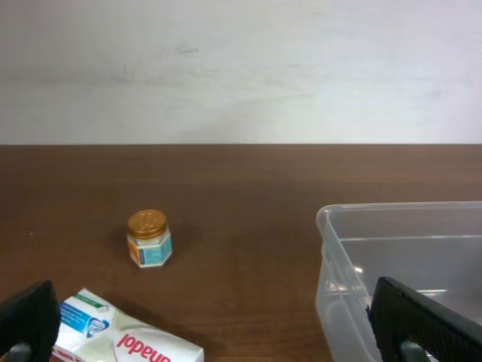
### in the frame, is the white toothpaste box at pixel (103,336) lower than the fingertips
Yes.

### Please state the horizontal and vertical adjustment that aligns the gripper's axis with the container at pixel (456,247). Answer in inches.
The gripper should go 8.4 inches right and 4.2 inches down.

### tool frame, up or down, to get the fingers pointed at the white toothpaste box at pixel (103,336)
Move the gripper down.

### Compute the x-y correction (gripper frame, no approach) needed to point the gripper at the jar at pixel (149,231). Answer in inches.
To center the jar at pixel (149,231) on the tool axis, the gripper moves 2.7 inches left and 4.5 inches down.

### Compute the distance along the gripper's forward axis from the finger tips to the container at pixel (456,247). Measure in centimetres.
16.2 centimetres along the approach axis.

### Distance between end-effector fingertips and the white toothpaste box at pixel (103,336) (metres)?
It's 0.184 metres.

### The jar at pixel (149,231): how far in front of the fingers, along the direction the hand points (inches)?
Roughly 7.8 inches ahead of the tips.

